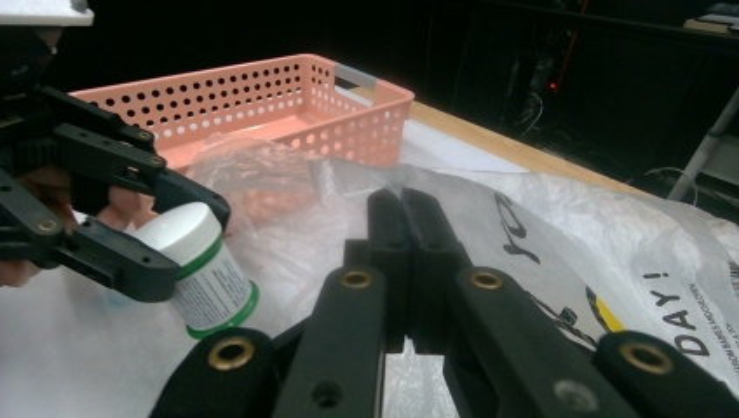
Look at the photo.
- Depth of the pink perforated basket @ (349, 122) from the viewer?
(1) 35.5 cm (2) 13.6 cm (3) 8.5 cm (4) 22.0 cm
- 1
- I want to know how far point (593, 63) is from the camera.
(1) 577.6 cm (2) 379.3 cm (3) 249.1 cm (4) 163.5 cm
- 4
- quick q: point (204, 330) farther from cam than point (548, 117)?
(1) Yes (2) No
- 2
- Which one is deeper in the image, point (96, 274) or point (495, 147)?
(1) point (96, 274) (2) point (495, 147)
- 2
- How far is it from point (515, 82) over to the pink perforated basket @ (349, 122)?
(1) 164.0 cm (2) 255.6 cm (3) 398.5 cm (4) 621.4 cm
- 1
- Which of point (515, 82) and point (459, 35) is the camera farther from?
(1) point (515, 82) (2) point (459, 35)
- 1
